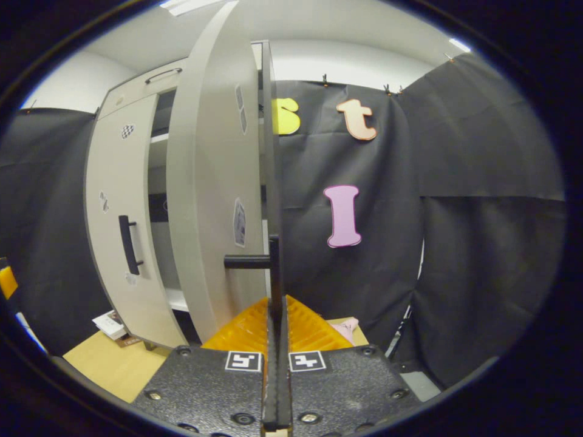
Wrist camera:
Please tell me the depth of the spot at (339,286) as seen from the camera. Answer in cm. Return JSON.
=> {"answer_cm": 93}
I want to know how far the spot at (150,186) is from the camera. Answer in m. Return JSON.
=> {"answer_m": 0.59}
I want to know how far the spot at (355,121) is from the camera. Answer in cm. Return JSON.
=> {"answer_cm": 86}
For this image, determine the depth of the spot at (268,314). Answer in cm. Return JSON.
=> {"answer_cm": 11}
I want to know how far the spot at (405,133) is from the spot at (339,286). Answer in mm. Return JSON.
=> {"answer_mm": 1015}
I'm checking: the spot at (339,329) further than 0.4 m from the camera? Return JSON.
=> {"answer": true}
